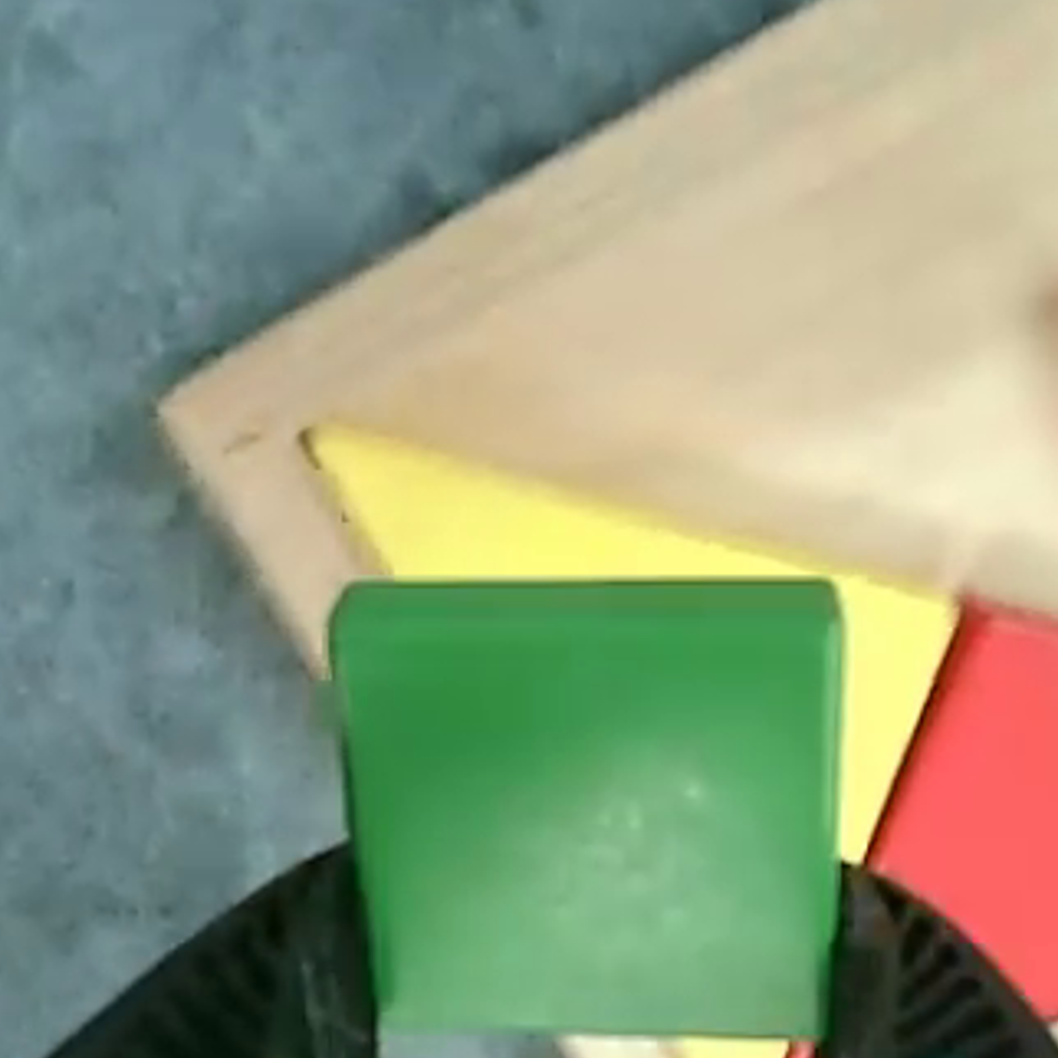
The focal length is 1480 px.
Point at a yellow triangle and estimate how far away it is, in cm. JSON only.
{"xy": [471, 530], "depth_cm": 14.9}
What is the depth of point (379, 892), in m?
0.113
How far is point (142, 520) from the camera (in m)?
0.158
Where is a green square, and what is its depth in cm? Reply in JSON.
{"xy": [589, 800], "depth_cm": 10.6}
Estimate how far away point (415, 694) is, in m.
0.104
